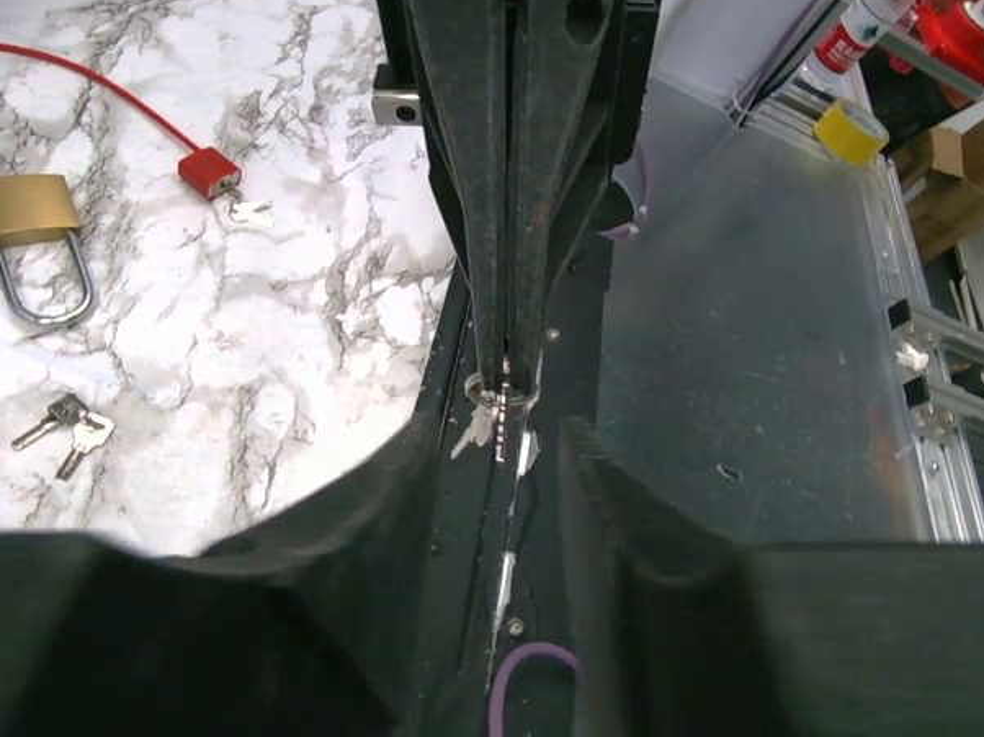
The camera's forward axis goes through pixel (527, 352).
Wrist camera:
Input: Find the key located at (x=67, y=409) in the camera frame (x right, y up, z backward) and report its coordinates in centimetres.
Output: (-27.8, -3.4, -38.3)
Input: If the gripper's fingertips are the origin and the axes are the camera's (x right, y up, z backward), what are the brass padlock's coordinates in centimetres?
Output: (-31.7, 11.1, -26.9)
